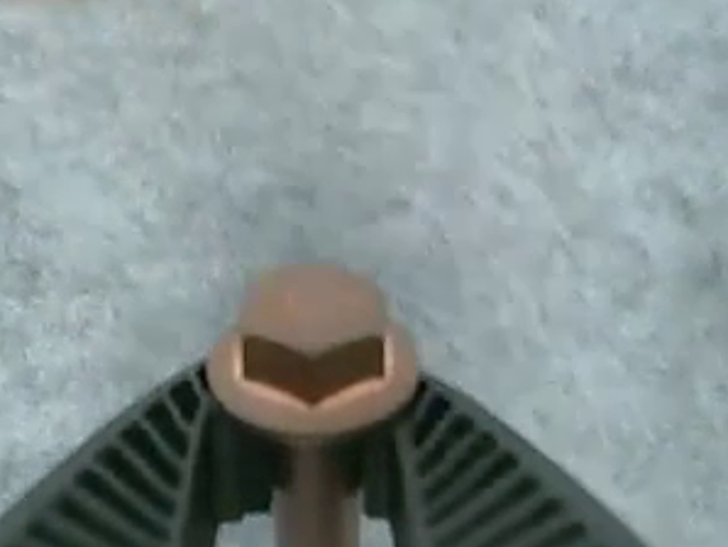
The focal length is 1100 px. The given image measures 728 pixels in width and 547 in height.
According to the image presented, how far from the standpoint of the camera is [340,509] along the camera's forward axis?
126 mm

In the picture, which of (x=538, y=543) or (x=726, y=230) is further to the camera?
(x=726, y=230)

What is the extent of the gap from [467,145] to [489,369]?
3.10 inches

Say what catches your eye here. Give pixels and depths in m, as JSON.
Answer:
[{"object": "copper bolt", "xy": [306, 367], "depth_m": 0.117}]

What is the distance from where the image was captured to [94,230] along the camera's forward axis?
0.327 m

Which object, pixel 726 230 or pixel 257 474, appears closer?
pixel 257 474

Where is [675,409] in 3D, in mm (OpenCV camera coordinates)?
(99, 43, 354)

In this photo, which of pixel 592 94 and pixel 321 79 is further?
pixel 592 94

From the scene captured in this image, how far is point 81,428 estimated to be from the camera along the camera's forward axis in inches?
12.01

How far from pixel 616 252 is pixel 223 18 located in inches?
6.07

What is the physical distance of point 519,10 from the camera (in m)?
0.399

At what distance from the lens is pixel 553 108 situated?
1.268 ft

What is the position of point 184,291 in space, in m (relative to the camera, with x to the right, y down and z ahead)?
(-0.053, 0.005, 0.327)

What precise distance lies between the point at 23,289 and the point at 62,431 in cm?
4.2

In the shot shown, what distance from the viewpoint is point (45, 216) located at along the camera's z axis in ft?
1.065

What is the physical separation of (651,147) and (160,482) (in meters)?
0.315

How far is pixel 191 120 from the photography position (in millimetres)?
348

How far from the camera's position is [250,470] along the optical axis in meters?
0.121
